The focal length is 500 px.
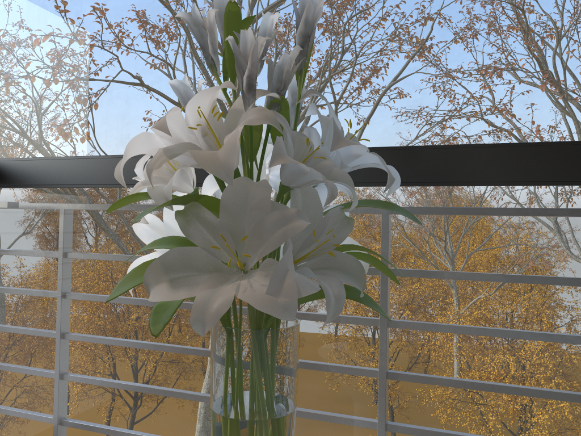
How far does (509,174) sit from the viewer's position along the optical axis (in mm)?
1096

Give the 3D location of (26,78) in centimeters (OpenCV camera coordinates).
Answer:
(-540, -275, 1028)

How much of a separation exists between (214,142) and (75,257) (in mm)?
5594

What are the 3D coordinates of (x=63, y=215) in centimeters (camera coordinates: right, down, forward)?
(-272, 3, 602)

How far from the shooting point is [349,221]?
2.48 feet

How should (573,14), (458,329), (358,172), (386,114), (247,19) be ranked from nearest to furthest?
1. (247,19)
2. (358,172)
3. (386,114)
4. (458,329)
5. (573,14)

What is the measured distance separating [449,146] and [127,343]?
5.17 meters

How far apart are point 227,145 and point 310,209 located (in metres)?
0.19

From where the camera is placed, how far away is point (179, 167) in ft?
2.68

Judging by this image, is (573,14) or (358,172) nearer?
(358,172)

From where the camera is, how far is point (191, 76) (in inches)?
146

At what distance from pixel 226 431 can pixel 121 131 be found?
3.35 metres

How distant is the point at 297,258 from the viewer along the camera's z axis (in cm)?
75

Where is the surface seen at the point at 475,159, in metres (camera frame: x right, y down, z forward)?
(0.41, -0.12, 1.12)

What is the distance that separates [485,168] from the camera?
1112mm

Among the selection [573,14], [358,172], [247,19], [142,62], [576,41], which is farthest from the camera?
[573,14]

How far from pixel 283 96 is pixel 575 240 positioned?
50.0 ft

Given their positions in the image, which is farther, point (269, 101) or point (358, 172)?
point (358, 172)

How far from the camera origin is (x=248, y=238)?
68 centimetres

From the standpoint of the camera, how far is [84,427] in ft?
17.5

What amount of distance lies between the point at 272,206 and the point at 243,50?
21 centimetres

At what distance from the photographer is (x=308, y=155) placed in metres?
0.73

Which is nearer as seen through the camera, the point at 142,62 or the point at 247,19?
the point at 247,19
